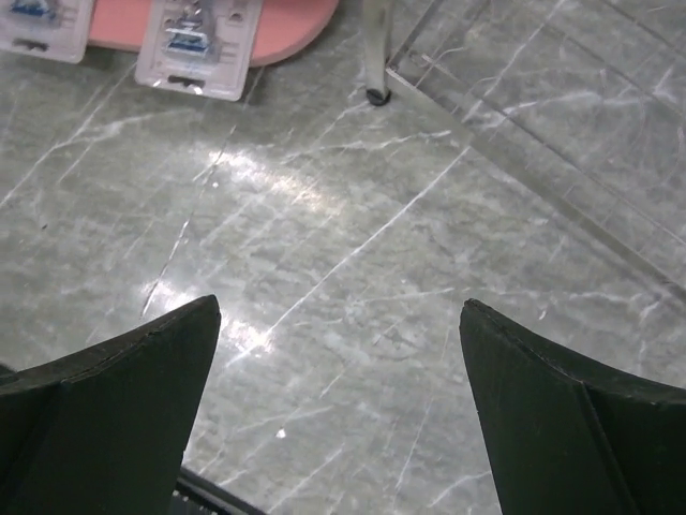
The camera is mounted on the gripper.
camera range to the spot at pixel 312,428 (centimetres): 39.1
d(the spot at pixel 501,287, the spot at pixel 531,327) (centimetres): 4.5
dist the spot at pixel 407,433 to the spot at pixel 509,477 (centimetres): 30.2
